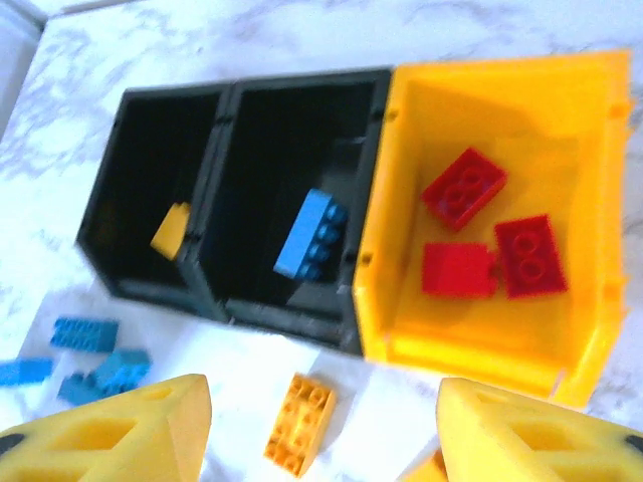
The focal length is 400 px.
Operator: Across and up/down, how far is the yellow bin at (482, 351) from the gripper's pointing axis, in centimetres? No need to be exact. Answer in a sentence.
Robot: Move 9 cm right and 7 cm down.
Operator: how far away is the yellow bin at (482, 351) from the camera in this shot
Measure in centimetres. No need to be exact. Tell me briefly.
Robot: Somewhere near 22 cm.
